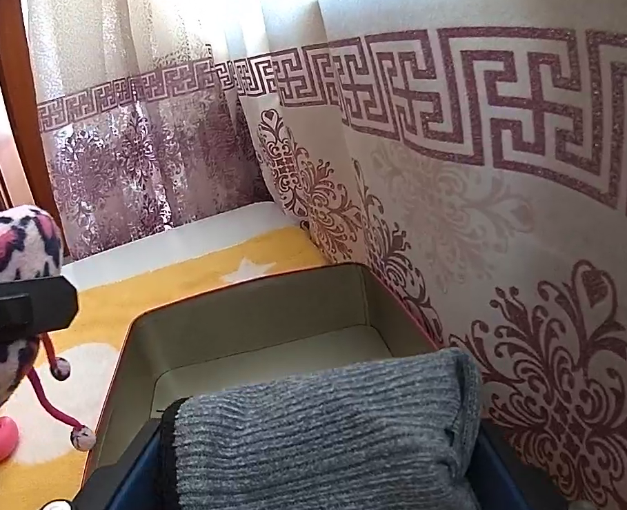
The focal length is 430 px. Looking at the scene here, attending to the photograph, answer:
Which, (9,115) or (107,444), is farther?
(9,115)

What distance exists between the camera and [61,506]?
0.064 metres

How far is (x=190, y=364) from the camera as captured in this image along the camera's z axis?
1.023 ft

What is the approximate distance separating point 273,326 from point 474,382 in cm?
22.9

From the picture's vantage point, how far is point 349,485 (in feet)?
0.281

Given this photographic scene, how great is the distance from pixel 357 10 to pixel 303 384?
15.4cm

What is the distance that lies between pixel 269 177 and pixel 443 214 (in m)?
0.455

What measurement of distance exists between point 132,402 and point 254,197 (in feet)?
1.639

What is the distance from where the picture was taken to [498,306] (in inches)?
6.26

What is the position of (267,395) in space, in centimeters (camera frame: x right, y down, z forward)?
(-1.1, 3.4, 10.0)

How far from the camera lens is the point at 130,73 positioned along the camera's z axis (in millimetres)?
642

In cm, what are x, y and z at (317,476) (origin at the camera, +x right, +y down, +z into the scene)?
(0.1, 5.0, 8.7)

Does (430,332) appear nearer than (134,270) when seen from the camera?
Yes

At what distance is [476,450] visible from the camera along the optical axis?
9.3cm

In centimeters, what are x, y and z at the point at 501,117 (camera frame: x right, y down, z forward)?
(6.0, -4.6, 12.4)

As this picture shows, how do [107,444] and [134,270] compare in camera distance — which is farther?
[134,270]

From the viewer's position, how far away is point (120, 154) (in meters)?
0.649

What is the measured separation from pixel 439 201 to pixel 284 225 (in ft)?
1.374

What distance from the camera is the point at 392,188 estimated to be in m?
0.204

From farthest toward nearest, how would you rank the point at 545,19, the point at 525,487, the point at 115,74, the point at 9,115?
the point at 9,115 → the point at 115,74 → the point at 545,19 → the point at 525,487

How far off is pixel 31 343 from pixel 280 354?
0.686 ft

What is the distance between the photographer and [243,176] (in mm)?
678

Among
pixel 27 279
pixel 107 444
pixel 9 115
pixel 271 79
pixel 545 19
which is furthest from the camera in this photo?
pixel 9 115
